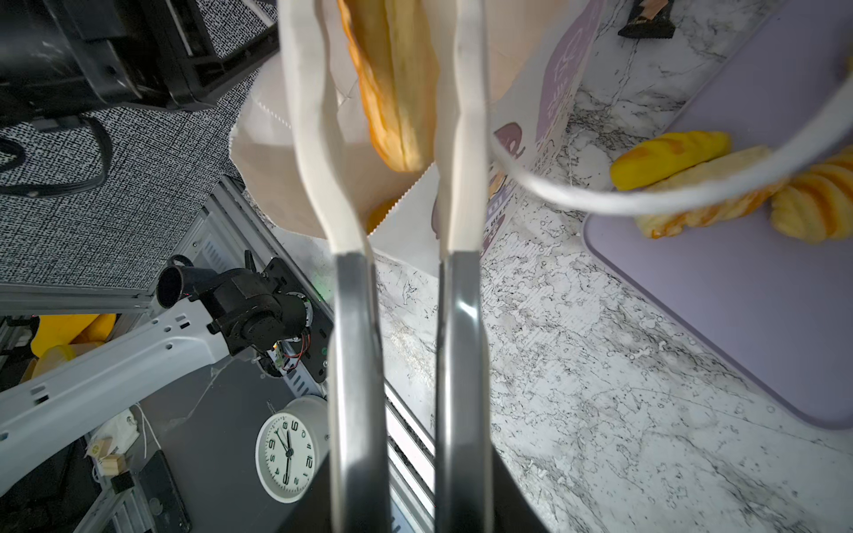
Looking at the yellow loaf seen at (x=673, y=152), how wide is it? Around 3.5 cm.
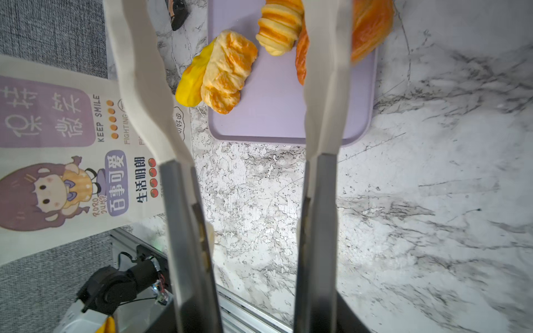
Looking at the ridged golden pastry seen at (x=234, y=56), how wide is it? Around 6.0 cm.
